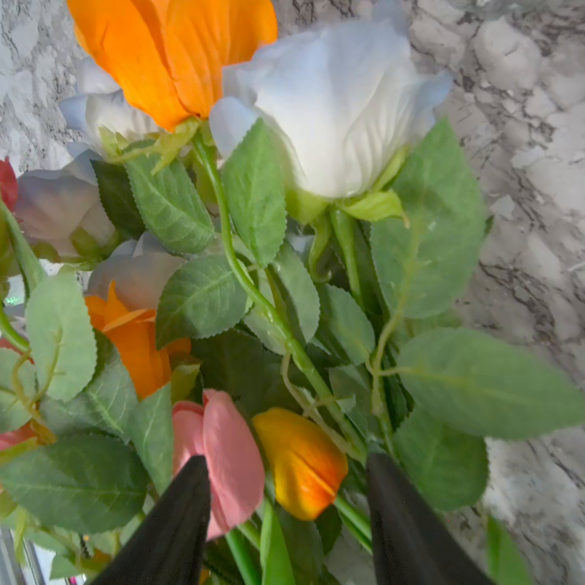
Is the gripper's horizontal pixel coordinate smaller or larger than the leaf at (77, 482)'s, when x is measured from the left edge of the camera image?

larger

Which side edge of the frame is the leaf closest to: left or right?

left

